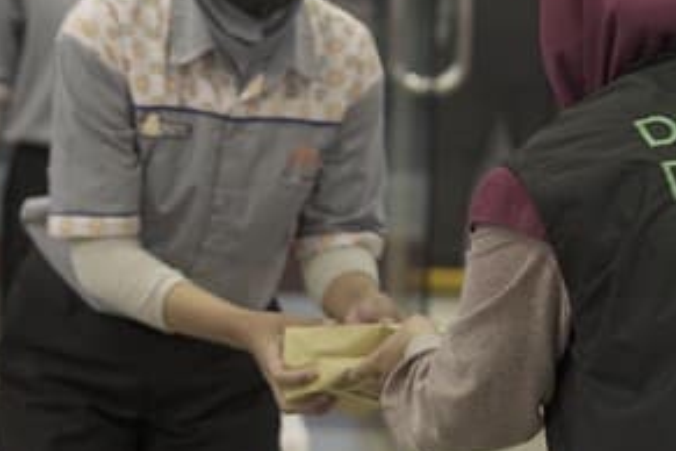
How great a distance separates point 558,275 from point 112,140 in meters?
0.96

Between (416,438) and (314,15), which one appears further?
(314,15)

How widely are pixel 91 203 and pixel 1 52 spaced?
5.05ft

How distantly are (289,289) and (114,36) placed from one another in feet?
11.7

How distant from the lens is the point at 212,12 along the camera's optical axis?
127 inches

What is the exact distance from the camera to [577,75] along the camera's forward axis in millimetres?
2544

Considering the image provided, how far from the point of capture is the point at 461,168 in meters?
7.83

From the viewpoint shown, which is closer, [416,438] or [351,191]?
[416,438]

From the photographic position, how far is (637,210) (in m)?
2.32

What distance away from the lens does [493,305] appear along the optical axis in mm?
2443

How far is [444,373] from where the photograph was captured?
2.53 meters

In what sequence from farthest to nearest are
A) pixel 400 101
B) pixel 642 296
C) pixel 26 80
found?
pixel 400 101, pixel 26 80, pixel 642 296

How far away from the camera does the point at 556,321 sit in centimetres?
244

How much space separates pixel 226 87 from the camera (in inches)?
129

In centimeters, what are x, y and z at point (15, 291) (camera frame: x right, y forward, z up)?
(-45, 346, -9)

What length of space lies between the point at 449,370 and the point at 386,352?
38cm

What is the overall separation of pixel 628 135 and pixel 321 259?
1146 mm

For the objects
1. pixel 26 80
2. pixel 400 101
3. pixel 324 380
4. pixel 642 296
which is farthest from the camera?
pixel 400 101

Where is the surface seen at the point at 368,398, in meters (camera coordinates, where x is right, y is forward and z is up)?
(0.04, 2.98, -0.21)

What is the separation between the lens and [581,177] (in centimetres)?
233

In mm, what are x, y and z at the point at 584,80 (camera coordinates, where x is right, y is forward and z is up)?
(255, 2544, 150)

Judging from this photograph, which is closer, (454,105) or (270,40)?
(270,40)

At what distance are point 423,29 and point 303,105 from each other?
335 centimetres
